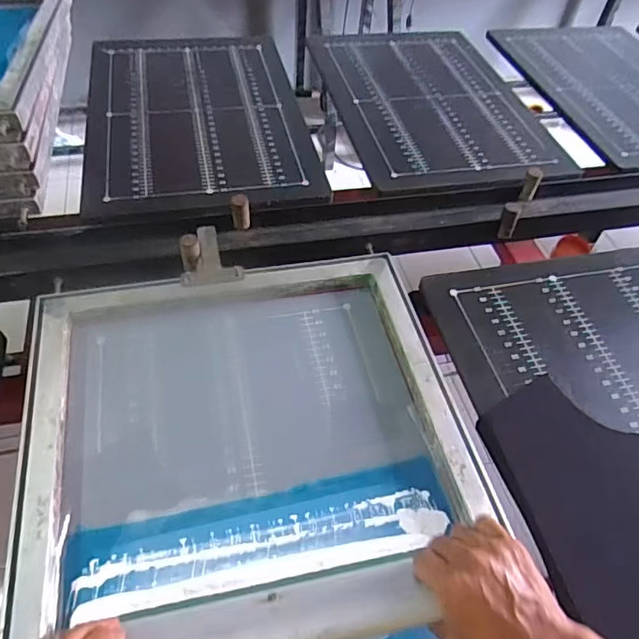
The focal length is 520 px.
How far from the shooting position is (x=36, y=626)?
0.445 m

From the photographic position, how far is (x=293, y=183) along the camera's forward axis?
0.867 m

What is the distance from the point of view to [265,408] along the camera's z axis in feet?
1.988

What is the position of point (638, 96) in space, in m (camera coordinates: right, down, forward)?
(0.679, -0.474, 1.117)

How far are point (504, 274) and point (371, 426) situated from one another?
13.18 inches

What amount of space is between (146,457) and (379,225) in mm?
472

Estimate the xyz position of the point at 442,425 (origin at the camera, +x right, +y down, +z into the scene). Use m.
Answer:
(0.137, 0.117, 0.580)

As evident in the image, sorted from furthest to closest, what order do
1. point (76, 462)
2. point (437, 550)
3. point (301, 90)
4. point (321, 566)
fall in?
point (301, 90) → point (76, 462) → point (321, 566) → point (437, 550)

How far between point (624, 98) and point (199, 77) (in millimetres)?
880

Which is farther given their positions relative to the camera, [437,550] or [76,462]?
[76,462]

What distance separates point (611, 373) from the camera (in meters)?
0.669

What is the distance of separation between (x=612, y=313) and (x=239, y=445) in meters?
0.550

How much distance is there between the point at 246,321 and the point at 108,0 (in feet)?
5.994

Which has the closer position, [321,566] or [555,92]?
[321,566]

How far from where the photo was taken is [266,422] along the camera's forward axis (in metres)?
0.596

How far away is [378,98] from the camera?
103.5 cm

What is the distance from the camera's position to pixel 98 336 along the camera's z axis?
2.125ft

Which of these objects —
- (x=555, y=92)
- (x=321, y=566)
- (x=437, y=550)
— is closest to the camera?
(x=437, y=550)

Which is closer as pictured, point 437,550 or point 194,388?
point 437,550

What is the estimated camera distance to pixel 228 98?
1002 mm

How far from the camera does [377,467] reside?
568 mm

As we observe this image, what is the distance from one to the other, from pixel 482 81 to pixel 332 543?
99.7cm

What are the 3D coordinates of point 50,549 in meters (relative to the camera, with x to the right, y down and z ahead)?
(-0.248, 0.212, 0.485)
